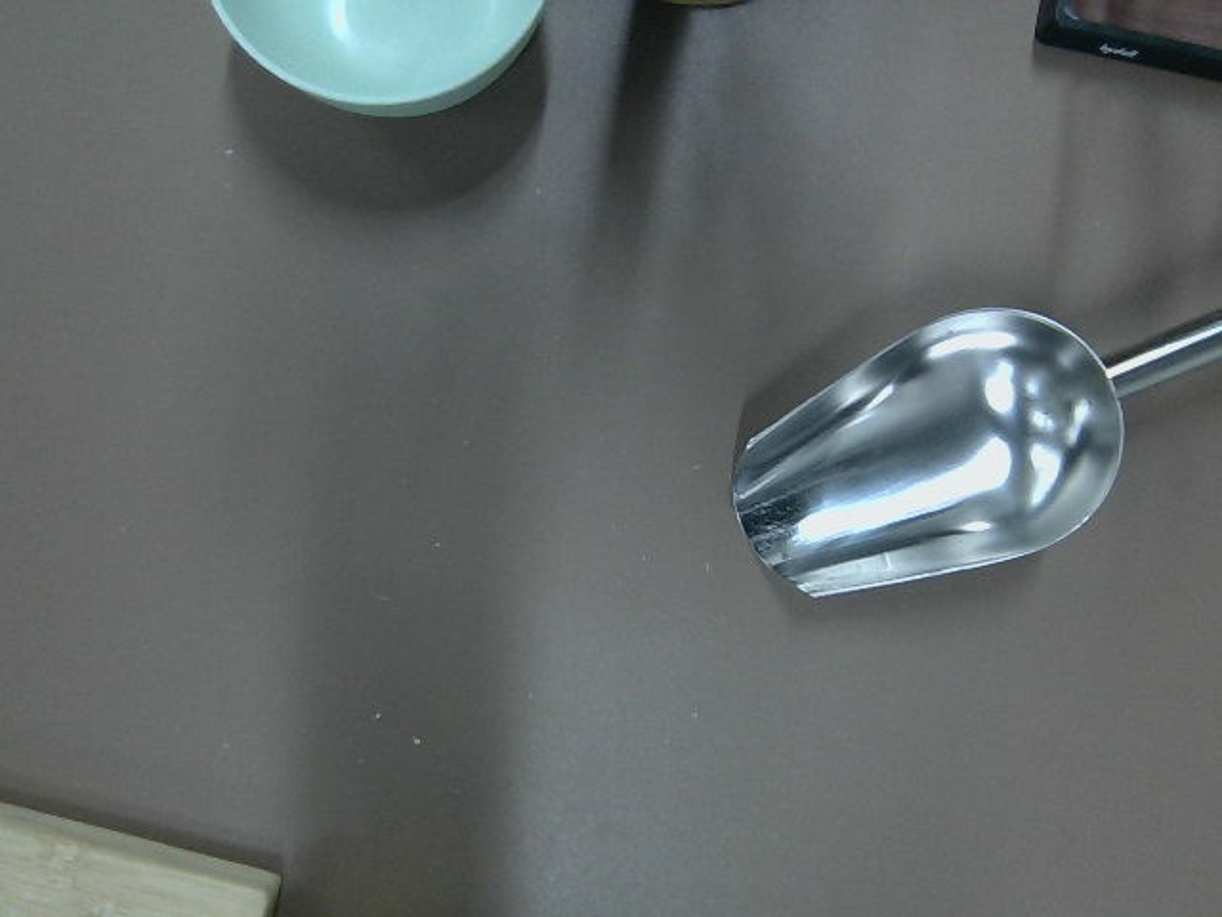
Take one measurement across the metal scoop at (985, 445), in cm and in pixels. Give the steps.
Physical size ≈ 9.7 cm
Endpoints: (956, 314), (1011, 558)
Size in the image = √((1011 - 956)² + (558 - 314)²) = 250 px
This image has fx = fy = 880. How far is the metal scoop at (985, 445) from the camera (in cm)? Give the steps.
Distance from the camera = focal length · physical size / size in the image = 880 · 9.7 / 250 = 34.1 cm
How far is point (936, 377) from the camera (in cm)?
34.5
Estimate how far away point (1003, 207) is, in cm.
38.0
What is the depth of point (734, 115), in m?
0.379
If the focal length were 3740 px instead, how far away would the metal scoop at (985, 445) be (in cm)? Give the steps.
Distance from the camera = focal length · physical size / size in the image = 3740 · 9.7 / 250 = 145.1 cm
